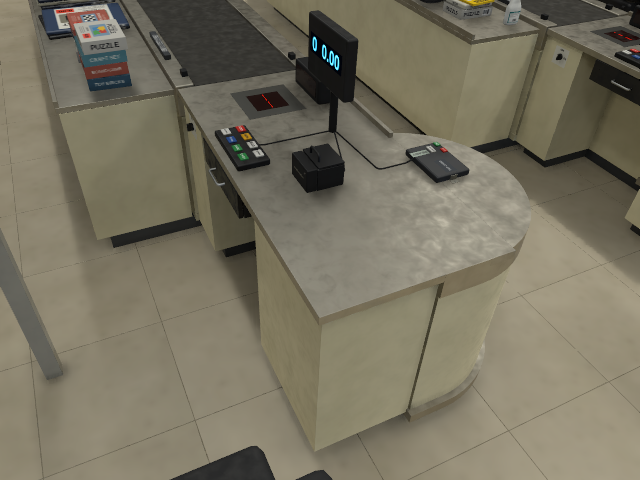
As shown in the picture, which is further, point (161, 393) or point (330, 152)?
point (161, 393)

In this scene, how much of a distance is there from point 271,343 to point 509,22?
8.693 feet

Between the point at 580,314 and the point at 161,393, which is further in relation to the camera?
the point at 580,314

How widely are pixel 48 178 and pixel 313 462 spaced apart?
261.5 centimetres

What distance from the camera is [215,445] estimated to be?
2.24 meters

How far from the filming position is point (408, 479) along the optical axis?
7.093ft

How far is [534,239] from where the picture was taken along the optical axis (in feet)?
10.87

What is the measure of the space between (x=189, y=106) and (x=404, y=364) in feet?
4.93

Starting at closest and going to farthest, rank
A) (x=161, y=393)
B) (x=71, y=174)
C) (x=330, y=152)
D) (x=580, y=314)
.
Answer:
(x=330, y=152) < (x=161, y=393) < (x=580, y=314) < (x=71, y=174)

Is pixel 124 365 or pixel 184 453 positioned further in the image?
pixel 124 365

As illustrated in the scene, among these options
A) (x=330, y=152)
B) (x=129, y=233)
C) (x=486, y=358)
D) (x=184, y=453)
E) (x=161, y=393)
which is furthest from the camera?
(x=129, y=233)

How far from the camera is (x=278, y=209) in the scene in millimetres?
1963

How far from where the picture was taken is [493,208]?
6.609 feet

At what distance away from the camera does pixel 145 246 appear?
10.305 feet

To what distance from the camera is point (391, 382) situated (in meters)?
2.07

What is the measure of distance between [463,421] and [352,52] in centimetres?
160.0

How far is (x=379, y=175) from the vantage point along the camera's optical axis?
215.1cm

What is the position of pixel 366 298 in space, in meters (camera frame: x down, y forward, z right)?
(0.177, 1.648, 0.141)

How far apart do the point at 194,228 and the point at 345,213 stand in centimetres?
156.7

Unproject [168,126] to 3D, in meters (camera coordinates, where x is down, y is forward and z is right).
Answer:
(-0.585, 2.811, -0.781)

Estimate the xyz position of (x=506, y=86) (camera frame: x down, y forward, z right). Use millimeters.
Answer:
(-1048, 3721, 1273)

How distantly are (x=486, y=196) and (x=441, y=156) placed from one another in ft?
0.88

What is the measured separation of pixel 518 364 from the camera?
2603 millimetres
